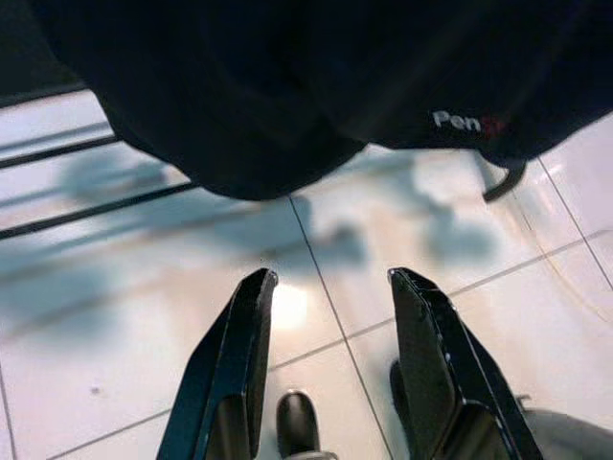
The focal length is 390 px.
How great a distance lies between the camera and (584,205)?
2.887ft

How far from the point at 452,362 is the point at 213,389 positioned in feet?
0.148

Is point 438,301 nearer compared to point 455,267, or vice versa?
point 438,301

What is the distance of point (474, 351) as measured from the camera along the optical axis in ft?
0.249

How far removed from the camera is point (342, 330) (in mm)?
740

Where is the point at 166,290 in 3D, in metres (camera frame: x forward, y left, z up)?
(0.737, 0.277, -0.116)

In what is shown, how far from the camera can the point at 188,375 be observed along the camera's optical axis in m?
0.071

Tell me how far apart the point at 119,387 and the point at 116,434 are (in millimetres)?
77

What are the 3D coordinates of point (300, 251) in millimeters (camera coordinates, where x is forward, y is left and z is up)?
(777, 19, -42)

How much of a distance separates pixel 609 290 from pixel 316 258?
653 millimetres

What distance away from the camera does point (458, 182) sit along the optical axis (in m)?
0.859

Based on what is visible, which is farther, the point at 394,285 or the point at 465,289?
the point at 465,289

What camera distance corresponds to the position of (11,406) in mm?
664

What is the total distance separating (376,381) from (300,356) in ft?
0.496

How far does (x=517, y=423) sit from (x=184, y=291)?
735mm

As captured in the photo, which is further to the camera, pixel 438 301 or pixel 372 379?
pixel 372 379

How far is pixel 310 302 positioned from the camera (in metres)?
0.750

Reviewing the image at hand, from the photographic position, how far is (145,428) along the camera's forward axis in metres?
0.670

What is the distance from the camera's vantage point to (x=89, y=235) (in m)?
0.750

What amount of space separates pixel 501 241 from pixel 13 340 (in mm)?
984

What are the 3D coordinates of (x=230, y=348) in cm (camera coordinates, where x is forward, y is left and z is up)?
(7.6, 1.6, -2.3)
